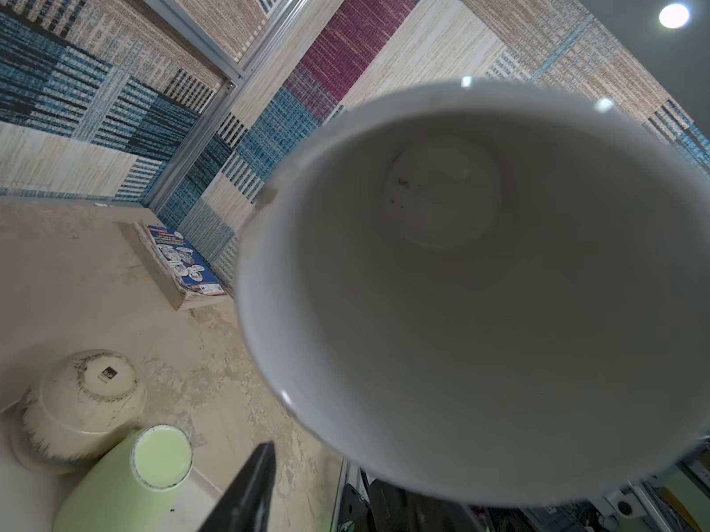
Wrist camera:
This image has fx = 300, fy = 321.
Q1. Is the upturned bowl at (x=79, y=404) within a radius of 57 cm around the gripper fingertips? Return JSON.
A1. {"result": true}

